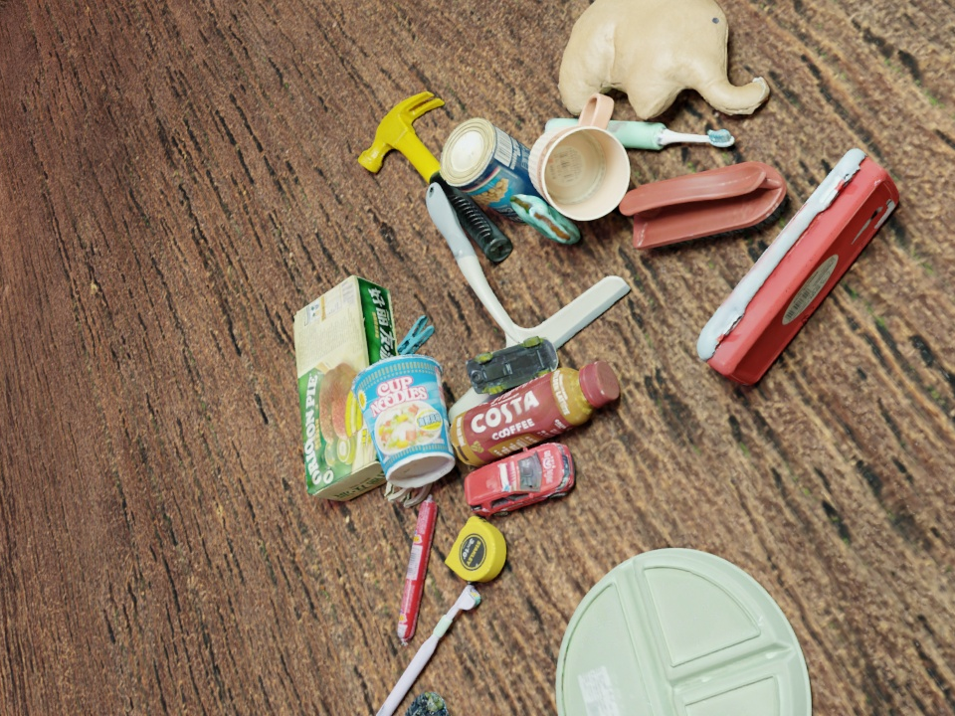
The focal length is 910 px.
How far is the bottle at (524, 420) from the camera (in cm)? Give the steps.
Edge pixels: (453, 447), (616, 375)
True size across the view ≈ 17.1 cm
Apparent size = √((616 − 453)² + (447 − 375)²) = 178 px
Depth = focal length × true size ÷ apparent size = 910 × 17.1 ÷ 178 = 87.4 cm
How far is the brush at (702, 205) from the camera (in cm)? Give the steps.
Edge pixels: (621, 213), (783, 178)
True size across the view ≈ 14.6 cm
Apparent size = √((783 − 621)² + (213 − 178)²) = 166 px
Depth = focal length × true size ÷ apparent size = 910 × 14.6 ÷ 166 = 80.0 cm
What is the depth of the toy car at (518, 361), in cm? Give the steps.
Edge pixels: (470, 381), (556, 351)
True size across the view ≈ 9.1 cm
Apparent size = √((556 − 470)² + (381 − 351)²) = 91 px
Depth = focal length × true size ÷ apparent size = 910 × 9.1 ÷ 91 = 91.0 cm
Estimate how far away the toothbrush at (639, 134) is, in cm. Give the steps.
Edge pixels: (545, 129), (735, 141)
True size across the view ≈ 18.9 cm
Apparent size = √((735 − 545)² + (141 − 129)²) = 190 px
Depth = focal length × true size ÷ apparent size = 910 × 18.9 ÷ 190 = 90.5 cm
